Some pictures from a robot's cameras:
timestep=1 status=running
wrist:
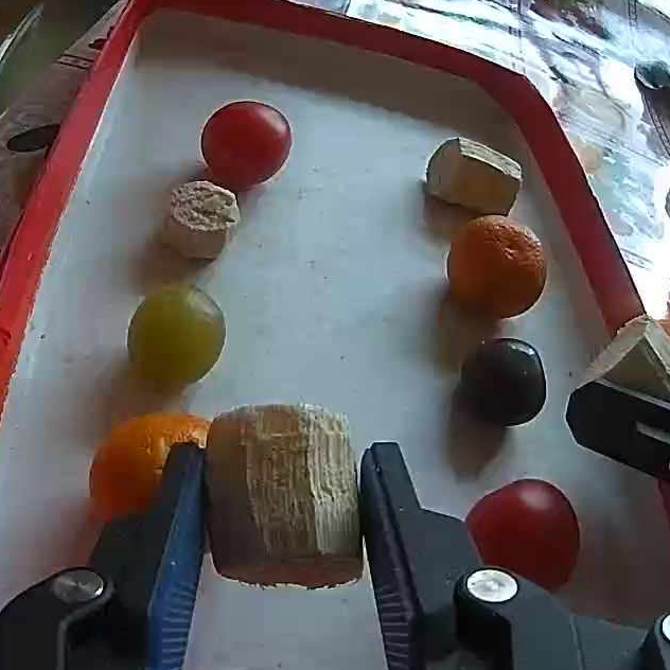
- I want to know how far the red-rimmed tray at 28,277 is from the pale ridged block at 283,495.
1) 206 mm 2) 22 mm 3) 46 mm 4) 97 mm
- 4) 97 mm
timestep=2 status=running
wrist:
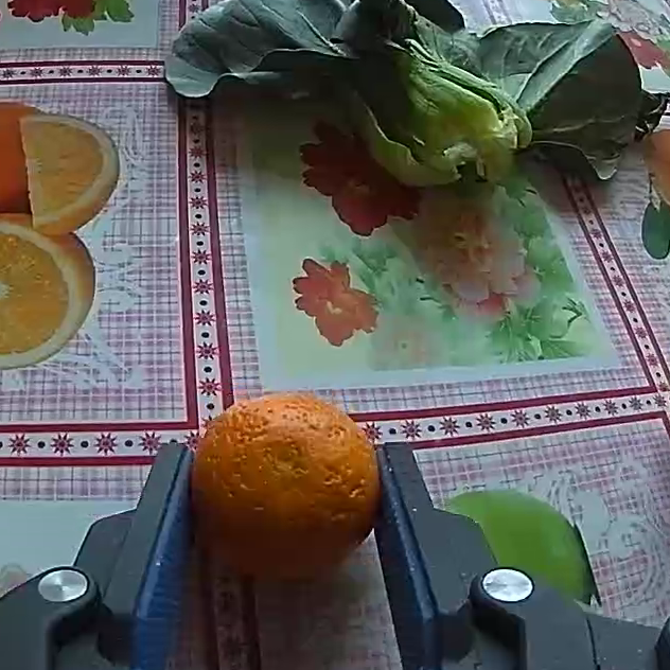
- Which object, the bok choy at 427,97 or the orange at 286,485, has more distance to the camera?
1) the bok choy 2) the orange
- 1) the bok choy
